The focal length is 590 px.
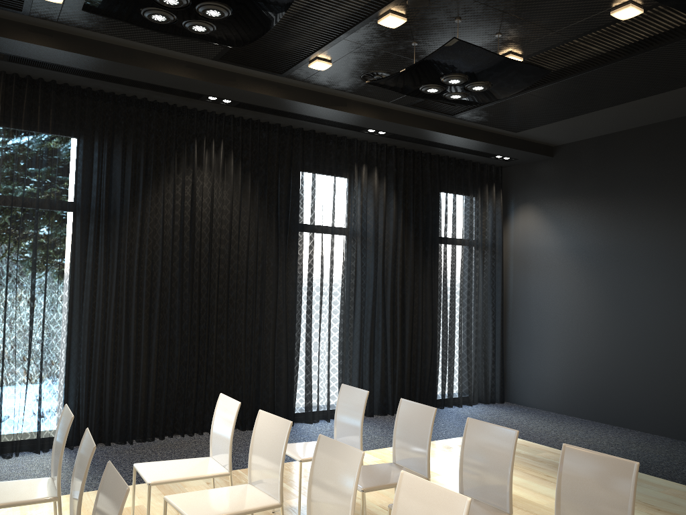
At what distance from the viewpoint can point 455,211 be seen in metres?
8.24

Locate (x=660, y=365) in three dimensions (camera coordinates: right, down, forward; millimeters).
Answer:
(3685, 1254, 6886)

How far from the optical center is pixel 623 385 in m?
7.26

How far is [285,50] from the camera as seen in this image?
5.31 metres

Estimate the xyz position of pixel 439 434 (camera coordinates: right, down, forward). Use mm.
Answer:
(1078, 1979, 6660)

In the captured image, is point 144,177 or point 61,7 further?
point 144,177

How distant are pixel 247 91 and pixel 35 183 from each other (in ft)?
7.08

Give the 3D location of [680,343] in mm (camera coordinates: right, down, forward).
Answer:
(3812, 973, 6713)

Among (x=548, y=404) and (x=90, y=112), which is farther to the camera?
(x=548, y=404)

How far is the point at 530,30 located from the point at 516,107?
1989mm

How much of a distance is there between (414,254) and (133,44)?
4.22m

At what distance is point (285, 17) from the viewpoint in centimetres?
465

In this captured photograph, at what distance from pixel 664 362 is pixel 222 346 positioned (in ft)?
16.5

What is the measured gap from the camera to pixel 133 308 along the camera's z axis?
19.3ft

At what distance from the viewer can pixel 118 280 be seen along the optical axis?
5787 millimetres

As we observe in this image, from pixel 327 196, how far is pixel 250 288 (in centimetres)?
150

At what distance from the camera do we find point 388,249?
7.66m

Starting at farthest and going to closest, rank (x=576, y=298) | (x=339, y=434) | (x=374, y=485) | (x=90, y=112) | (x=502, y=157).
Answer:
1. (x=502, y=157)
2. (x=576, y=298)
3. (x=90, y=112)
4. (x=339, y=434)
5. (x=374, y=485)

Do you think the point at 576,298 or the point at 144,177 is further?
the point at 576,298

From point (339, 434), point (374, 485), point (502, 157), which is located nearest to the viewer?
point (374, 485)

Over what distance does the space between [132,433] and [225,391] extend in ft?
3.31

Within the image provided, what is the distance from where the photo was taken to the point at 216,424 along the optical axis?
3.86 meters

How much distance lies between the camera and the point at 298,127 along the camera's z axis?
7.14 m
